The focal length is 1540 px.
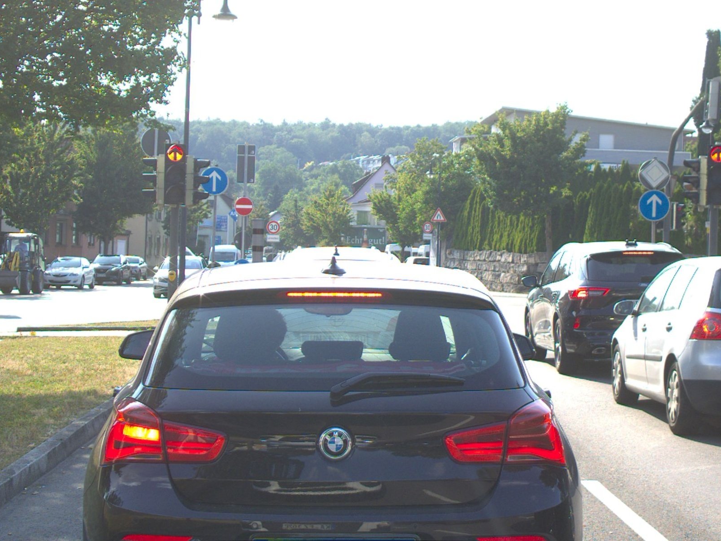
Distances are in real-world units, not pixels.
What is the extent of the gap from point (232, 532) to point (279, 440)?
0.32m

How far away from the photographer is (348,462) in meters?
4.88

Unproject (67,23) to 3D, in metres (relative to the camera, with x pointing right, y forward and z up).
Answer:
(-3.15, 16.56, 2.64)

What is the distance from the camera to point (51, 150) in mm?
75765

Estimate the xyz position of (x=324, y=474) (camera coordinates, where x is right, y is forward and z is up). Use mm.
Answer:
(-113, 4865, -638)

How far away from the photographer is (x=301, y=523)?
4.86m

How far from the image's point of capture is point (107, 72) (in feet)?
53.0

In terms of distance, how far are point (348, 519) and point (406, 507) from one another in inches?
7.4

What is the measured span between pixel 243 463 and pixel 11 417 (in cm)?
799

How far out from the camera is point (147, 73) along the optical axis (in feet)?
55.5

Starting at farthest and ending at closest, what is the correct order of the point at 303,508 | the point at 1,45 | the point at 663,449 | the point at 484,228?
the point at 484,228
the point at 1,45
the point at 663,449
the point at 303,508

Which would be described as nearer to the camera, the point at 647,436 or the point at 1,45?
the point at 647,436

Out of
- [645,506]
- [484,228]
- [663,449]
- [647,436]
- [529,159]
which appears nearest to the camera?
[645,506]

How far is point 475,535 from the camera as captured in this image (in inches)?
189

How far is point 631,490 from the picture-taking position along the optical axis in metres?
9.84

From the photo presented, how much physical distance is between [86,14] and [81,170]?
62.0 meters

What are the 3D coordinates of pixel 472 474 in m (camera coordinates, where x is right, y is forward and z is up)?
(0.36, 5.00, -0.65)

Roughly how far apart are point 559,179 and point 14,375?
46.7 meters

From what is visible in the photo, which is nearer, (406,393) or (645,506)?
(406,393)

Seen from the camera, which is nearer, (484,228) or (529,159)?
(529,159)

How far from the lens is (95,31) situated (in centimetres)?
1702

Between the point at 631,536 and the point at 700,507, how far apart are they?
3.40 ft

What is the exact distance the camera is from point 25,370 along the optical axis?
1731 cm
